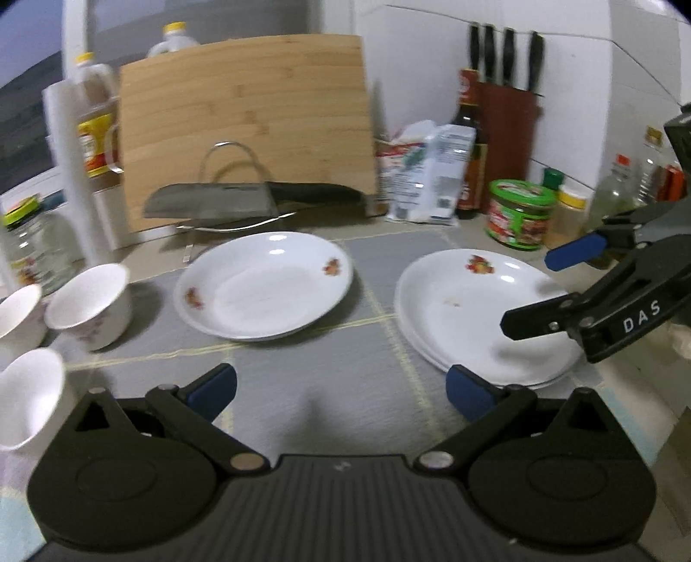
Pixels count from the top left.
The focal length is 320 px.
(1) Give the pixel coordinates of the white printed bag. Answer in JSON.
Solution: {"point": [432, 177]}
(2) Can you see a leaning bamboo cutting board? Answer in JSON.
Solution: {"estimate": true}
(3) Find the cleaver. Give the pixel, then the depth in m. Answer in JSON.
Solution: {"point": [242, 203], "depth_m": 0.391}
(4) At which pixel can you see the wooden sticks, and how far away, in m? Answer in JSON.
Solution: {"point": null, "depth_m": null}
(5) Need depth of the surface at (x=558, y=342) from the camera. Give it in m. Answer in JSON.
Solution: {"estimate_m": 0.260}
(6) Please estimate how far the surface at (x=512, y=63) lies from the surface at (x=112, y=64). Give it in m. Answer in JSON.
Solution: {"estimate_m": 0.690}
